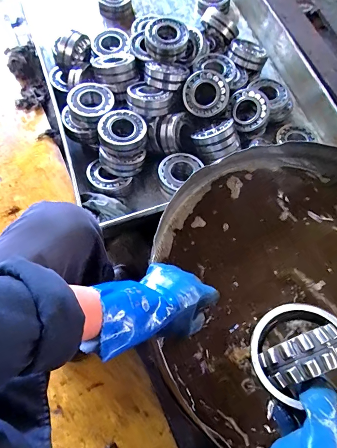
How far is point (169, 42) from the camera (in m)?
0.85
